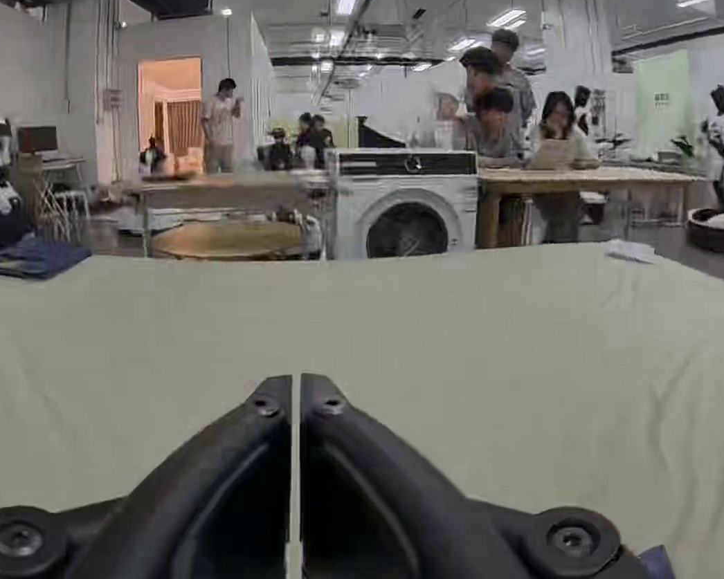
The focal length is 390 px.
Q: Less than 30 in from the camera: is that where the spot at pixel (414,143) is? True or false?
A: False
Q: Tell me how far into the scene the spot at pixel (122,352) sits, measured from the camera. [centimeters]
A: 51.4 cm
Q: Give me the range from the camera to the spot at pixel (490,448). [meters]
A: 0.397 m
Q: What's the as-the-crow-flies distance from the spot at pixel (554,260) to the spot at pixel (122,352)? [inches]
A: 40.8 in
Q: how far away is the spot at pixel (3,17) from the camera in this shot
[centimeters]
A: 264.2 cm
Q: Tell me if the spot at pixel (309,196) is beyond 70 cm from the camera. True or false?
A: True
